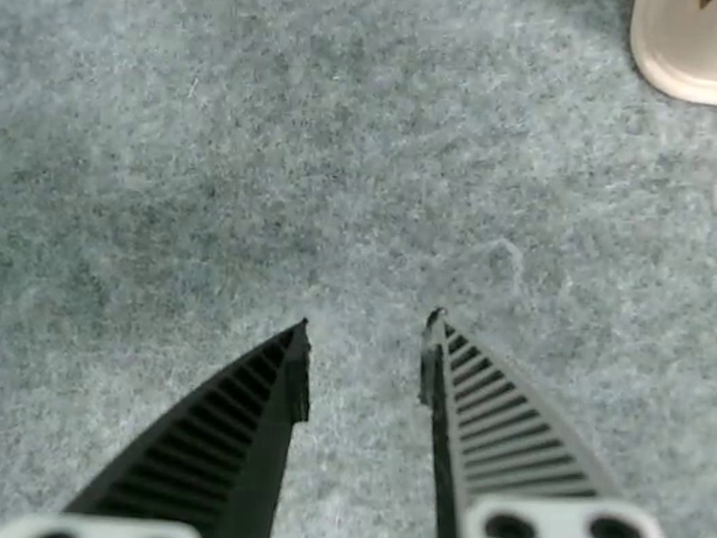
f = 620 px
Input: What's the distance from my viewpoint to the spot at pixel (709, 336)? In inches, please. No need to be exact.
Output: 6in
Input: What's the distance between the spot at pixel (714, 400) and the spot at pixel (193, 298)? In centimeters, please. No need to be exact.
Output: 14cm
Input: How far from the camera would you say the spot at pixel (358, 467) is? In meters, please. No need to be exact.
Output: 0.17m
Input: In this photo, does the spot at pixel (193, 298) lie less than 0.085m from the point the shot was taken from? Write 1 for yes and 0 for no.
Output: 0
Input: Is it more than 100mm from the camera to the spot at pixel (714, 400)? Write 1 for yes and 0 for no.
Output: 1
